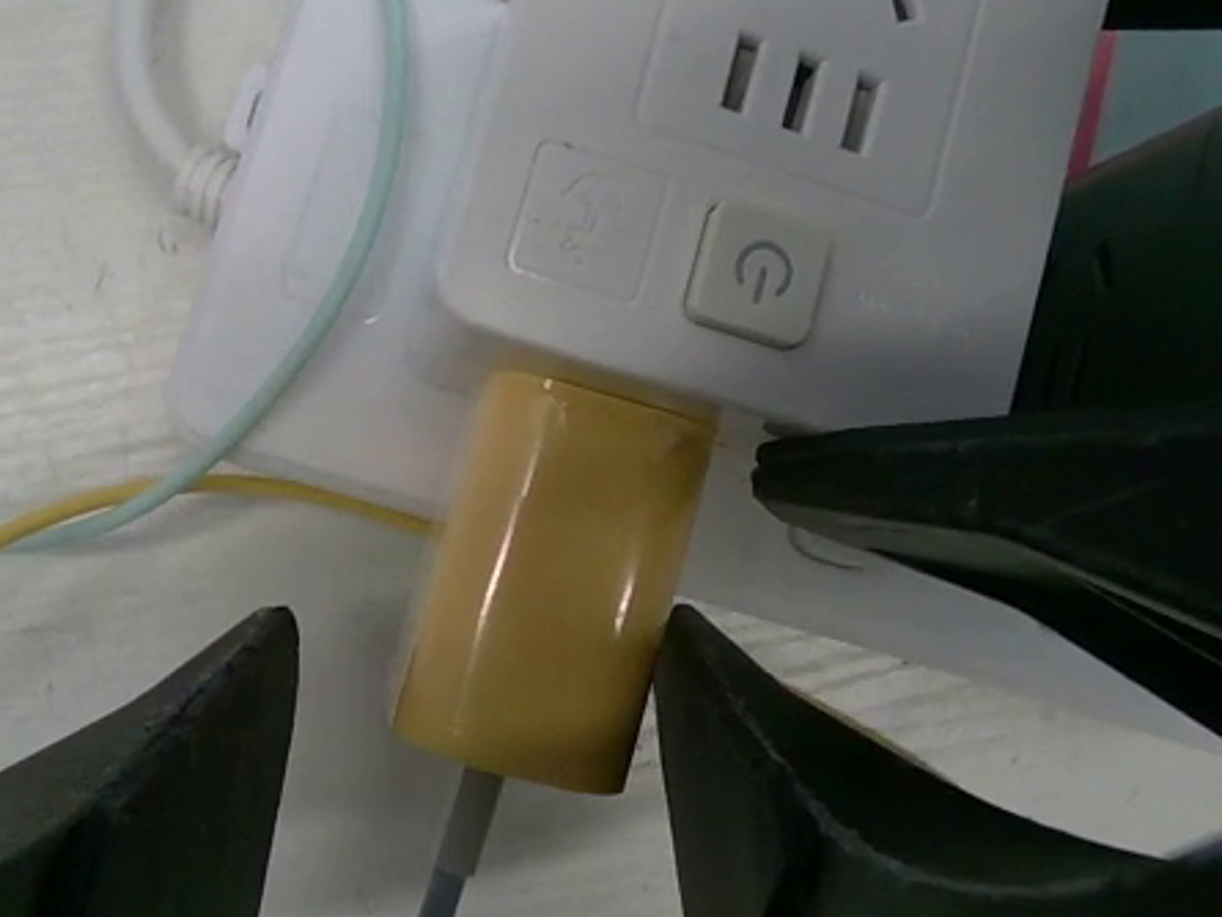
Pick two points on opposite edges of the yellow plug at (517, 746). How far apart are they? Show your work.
Physical span ~ 2.7 cm
Edges: (390, 713), (624, 774)
Apparent span = sqrt((624 - 390)**2 + (774 - 713)**2) = 242 px
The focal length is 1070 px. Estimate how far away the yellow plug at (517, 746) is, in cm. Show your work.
Depth = focal length * physical span / apparent span = 1070 * 2.7 / 242 = 11.9 cm
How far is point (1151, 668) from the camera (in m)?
0.099
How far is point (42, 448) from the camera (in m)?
0.177
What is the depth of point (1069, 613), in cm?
10.3
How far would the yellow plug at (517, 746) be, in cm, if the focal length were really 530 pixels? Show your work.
Depth = focal length * physical span / apparent span = 530 * 2.7 / 242 = 5.9 cm
